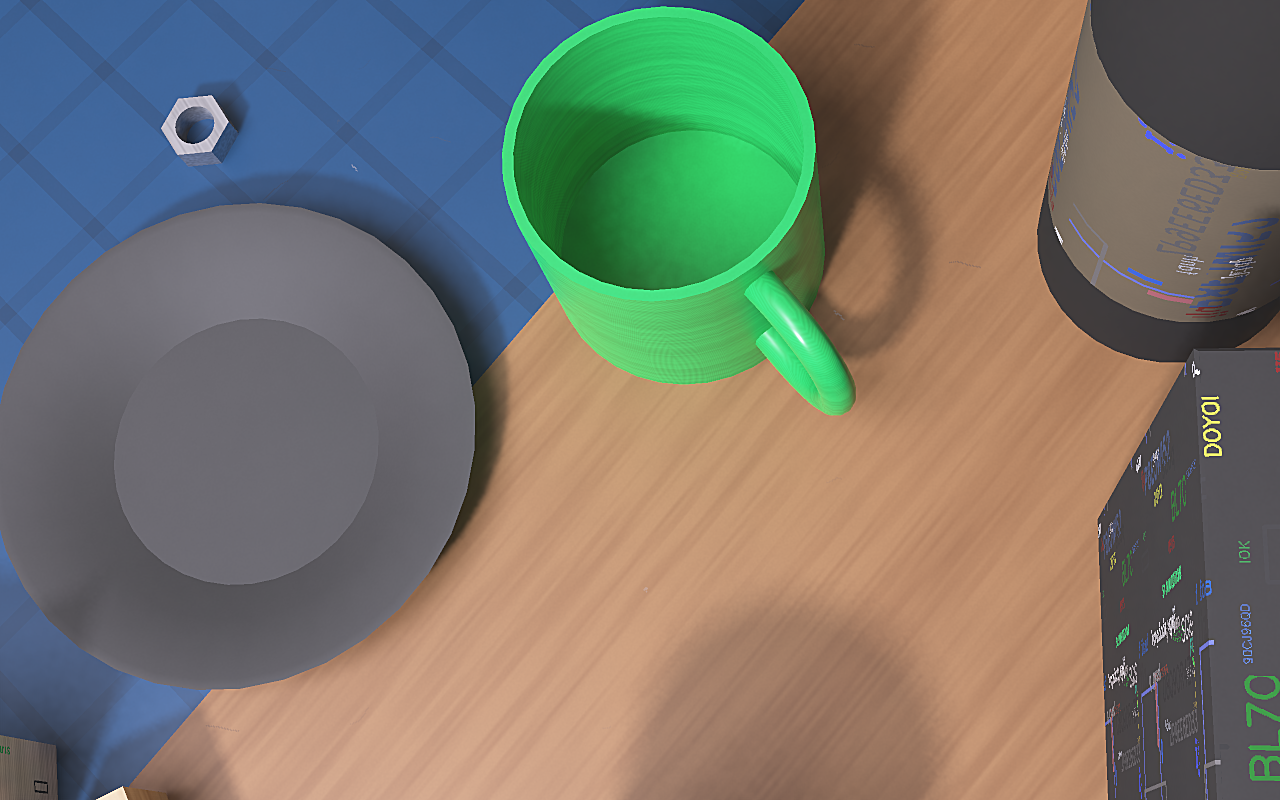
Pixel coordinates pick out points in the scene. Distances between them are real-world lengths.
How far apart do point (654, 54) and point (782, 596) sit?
15.9 cm

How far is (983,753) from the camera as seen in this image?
0.52 m

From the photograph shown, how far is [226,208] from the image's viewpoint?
574 millimetres

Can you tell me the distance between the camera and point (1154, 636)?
1.392ft

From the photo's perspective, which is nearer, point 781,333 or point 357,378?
point 781,333

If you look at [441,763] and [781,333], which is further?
[441,763]

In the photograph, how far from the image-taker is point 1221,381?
0.36 meters

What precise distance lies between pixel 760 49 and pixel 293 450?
188mm

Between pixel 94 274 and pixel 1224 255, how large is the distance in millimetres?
332

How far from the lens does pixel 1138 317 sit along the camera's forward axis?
0.51 metres

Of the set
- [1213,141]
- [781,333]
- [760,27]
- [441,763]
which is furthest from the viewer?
[760,27]

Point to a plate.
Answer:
[234,446]

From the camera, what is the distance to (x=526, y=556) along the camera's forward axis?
1.815 ft

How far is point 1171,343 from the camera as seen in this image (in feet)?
1.72

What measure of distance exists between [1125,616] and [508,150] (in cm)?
20.0

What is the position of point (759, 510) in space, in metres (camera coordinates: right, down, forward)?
(0.035, 0.032, 0.548)

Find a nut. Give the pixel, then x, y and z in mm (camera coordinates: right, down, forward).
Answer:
(190,116), at (-144, -91, 599)

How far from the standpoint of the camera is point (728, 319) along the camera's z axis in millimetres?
509

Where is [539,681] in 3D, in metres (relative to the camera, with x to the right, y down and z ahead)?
(-0.029, 0.082, 0.543)
